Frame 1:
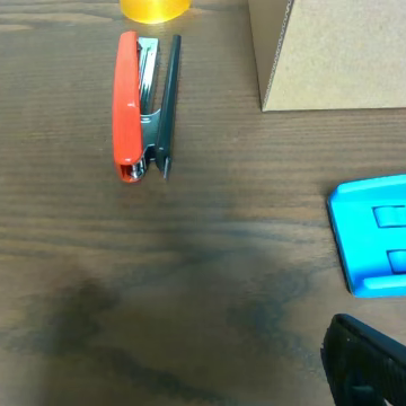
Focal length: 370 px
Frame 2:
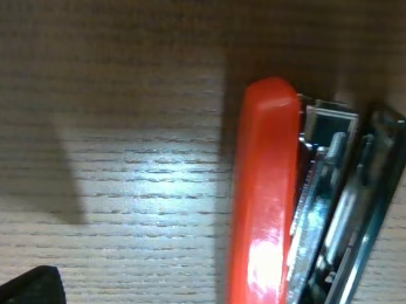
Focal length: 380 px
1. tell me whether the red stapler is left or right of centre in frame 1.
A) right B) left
B) left
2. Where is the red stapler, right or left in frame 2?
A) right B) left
A) right
